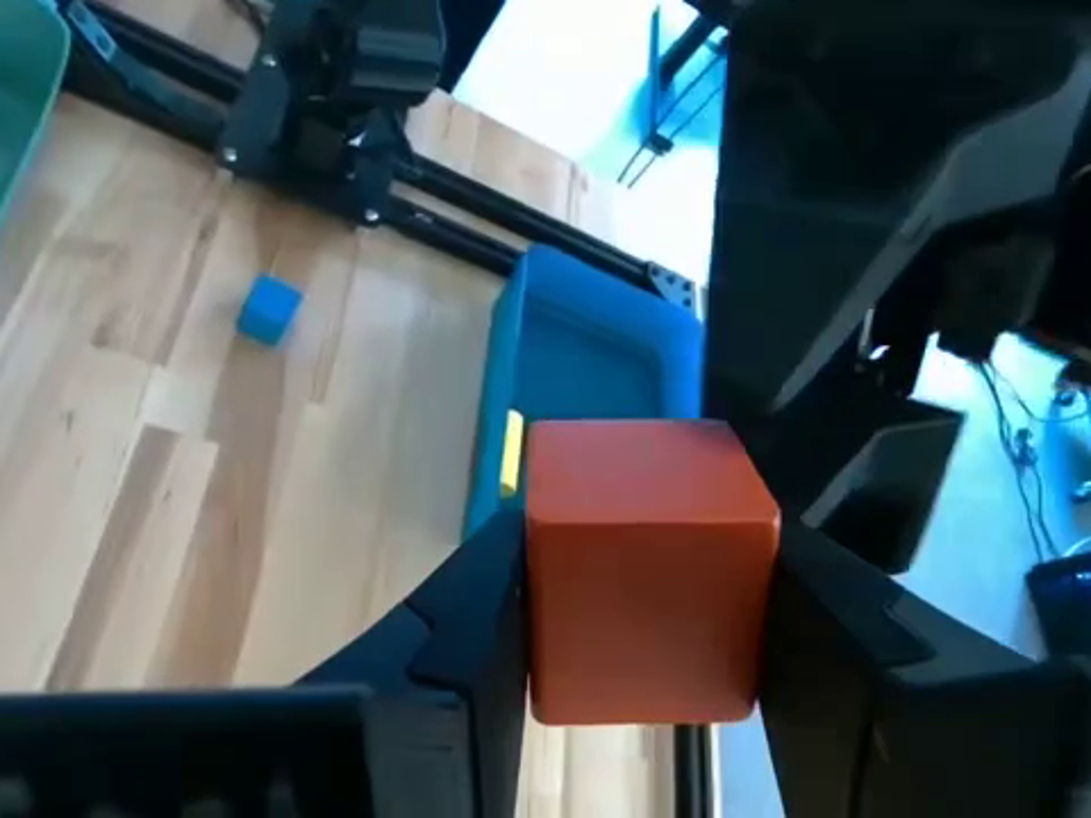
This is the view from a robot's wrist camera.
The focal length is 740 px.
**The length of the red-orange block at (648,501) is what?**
About 3.9 centimetres.

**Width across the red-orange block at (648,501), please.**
About 2.8 centimetres.

